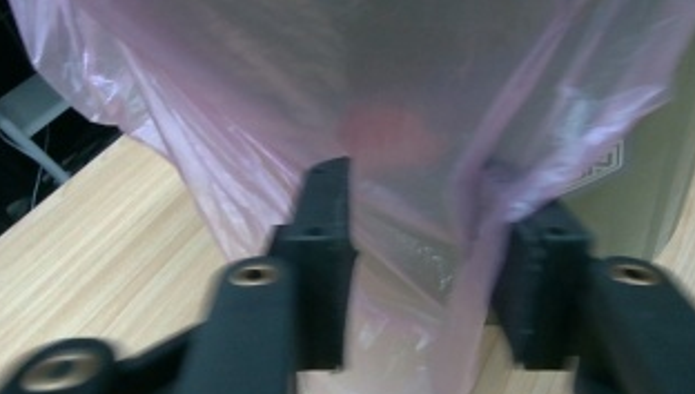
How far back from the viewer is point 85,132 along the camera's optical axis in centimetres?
199.2

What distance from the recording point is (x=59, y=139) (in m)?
1.905

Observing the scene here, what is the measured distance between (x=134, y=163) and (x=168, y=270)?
5.60 inches

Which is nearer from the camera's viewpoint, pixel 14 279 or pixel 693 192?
pixel 693 192

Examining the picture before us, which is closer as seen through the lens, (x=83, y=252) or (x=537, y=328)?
(x=537, y=328)

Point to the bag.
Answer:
(415, 203)

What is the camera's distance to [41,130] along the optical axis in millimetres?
1820

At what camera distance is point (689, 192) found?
19.5cm

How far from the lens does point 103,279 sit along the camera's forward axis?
306 mm

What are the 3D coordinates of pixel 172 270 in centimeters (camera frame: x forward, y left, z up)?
(28.7, 10.1, -4.3)

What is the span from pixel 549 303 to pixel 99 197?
0.376 m

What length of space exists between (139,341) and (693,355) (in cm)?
25.8

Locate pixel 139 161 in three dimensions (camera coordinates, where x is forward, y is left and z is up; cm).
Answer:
(39.5, 16.5, 2.9)

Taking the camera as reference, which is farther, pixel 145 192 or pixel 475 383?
pixel 145 192

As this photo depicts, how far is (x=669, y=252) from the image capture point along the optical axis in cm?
18.2

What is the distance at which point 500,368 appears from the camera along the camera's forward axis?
6.99 inches

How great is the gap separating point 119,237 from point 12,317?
3.05 inches

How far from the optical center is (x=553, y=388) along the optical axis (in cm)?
16.6
